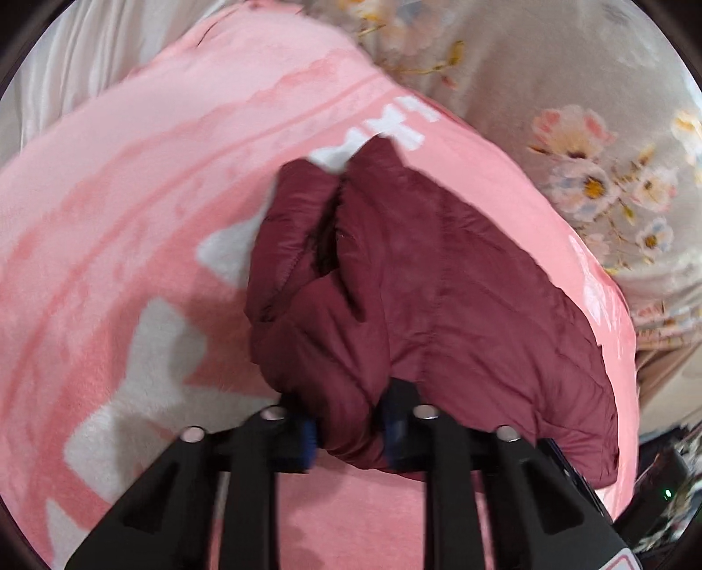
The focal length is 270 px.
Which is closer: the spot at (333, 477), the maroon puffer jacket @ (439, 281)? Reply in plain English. Weighing the spot at (333, 477) against the maroon puffer jacket @ (439, 281) for camera distance, the nearer is the spot at (333, 477).
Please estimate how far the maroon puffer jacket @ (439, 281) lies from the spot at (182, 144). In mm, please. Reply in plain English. The distance of the maroon puffer jacket @ (439, 281) from the spot at (182, 144) is about 241 millimeters.
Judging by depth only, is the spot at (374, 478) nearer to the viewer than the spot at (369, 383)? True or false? false
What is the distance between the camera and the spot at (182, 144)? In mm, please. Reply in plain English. The spot at (182, 144) lies at roughly 180 millimeters from the camera.
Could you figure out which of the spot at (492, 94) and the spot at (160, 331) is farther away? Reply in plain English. Between the spot at (492, 94) and the spot at (160, 331), the more distant from the lens is the spot at (492, 94).
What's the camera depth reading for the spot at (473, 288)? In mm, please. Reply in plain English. Along the camera's viewing axis, the spot at (473, 288) is 173 millimeters out.
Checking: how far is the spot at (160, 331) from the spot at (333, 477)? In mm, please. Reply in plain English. The actual distance between the spot at (160, 331) and the spot at (333, 477) is close to 122 millimeters.
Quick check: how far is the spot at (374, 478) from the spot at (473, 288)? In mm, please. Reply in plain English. The spot at (374, 478) and the spot at (473, 288) sit about 138 millimeters from each other.
